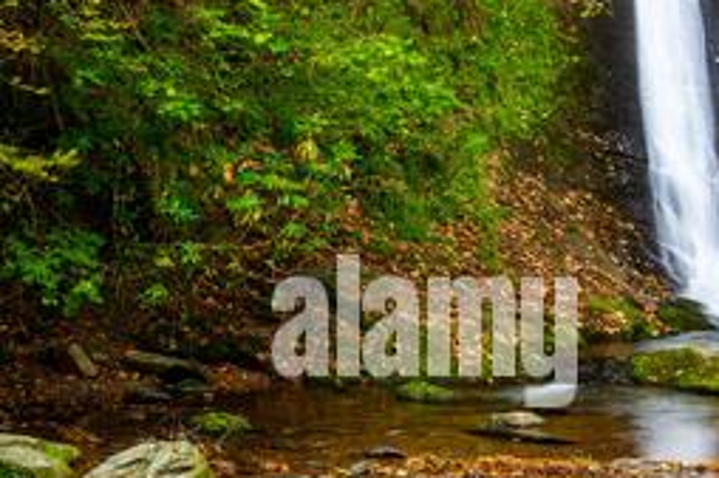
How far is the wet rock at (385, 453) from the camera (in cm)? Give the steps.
Opposite edges: (364, 455), (406, 455)
Real span ≈ 30.2 cm
Apparent span = 406 - 364 = 42 px
Focal length ≈ 1490 px
Depth = focal length * real span / apparent span = 1490 * 30.2 / 42 = 1071.4 cm
